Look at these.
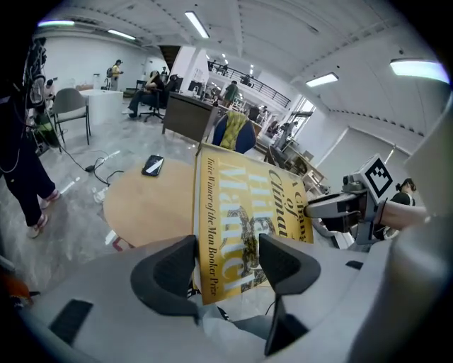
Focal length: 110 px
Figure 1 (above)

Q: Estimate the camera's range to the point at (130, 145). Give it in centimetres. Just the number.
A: 110.6
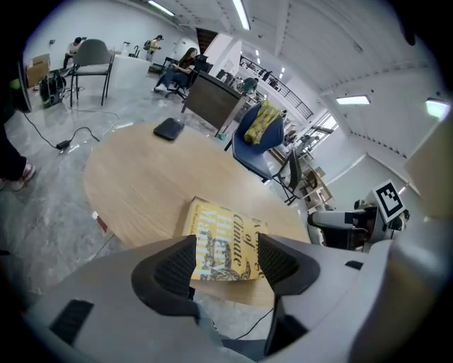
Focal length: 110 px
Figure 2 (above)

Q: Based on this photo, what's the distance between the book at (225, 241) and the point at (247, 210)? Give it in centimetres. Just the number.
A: 15.5
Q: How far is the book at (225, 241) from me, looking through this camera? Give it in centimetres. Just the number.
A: 20.3
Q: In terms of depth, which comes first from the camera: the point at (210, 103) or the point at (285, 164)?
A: point at (285, 164)
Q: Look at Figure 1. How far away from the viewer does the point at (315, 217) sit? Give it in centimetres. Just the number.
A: 15.6
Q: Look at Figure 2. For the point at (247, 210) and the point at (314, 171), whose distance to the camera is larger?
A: point at (314, 171)
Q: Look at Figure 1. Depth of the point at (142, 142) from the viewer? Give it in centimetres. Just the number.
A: 126.6
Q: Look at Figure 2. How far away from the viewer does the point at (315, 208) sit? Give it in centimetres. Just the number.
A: 220.7
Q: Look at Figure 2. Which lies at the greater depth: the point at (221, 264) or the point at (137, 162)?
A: point at (137, 162)
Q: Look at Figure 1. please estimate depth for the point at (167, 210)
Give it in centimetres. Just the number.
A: 35.7
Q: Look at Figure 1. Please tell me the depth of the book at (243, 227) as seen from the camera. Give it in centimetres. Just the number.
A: 9.7
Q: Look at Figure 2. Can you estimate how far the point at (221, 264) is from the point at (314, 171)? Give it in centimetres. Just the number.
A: 326.4
